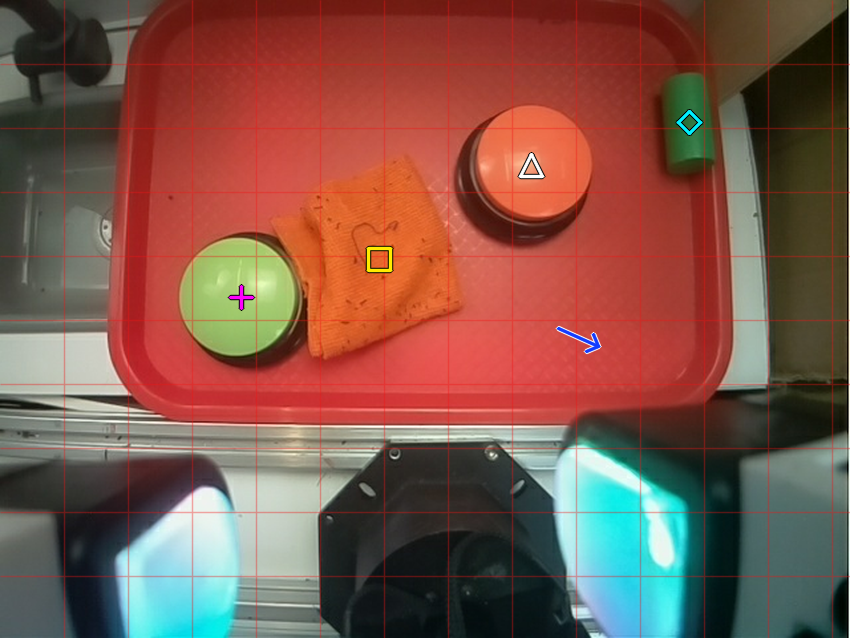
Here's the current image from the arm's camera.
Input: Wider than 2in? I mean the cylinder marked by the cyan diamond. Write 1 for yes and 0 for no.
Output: 0
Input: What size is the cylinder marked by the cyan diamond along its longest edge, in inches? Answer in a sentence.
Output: That's around 2.6in.
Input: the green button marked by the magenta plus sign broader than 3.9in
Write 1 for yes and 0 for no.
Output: 0
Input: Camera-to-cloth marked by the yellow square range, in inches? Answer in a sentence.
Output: It's roughly 10.3in from the lens.
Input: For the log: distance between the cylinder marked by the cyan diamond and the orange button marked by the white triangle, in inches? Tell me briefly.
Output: Best guess: 4.7in.
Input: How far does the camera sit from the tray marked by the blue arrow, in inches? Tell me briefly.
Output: Roughly 11.5in.
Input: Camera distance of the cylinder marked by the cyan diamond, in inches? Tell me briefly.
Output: Roughly 10.8in.
